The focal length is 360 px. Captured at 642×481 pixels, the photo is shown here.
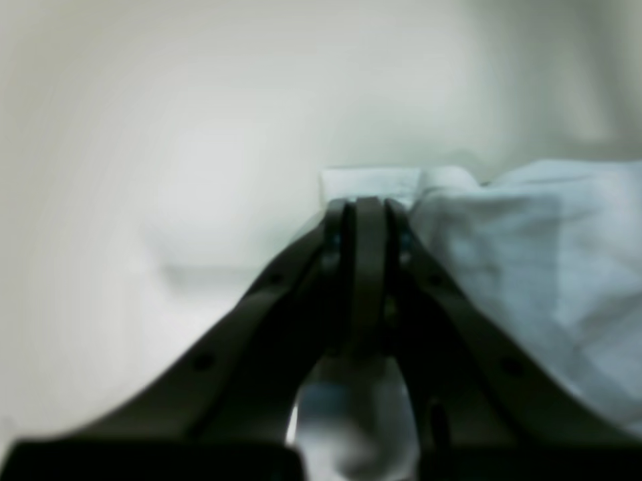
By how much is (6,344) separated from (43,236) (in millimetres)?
49

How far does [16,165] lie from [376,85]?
0.429 ft

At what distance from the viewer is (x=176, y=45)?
5.09 inches

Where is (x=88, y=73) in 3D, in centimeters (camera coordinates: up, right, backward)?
(5.7, -7.8, -13.3)

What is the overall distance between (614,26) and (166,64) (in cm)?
15.6

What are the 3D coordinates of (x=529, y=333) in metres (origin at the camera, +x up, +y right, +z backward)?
(-0.036, 0.080, -0.130)

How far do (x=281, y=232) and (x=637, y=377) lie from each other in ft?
0.51

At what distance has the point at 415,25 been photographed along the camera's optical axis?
12.1 centimetres

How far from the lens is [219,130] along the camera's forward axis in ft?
0.44

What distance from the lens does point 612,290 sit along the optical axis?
0.13 metres

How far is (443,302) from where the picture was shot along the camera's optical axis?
7.6 centimetres

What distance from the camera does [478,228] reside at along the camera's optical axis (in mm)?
127

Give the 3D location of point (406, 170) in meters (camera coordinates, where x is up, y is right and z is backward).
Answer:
(0.026, 0.032, -0.131)

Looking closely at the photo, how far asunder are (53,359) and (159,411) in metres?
0.13

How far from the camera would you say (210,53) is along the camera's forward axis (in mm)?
129

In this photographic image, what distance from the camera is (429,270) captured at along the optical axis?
0.288ft

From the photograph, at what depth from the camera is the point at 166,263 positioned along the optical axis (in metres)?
0.14

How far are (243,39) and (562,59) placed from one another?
0.365ft
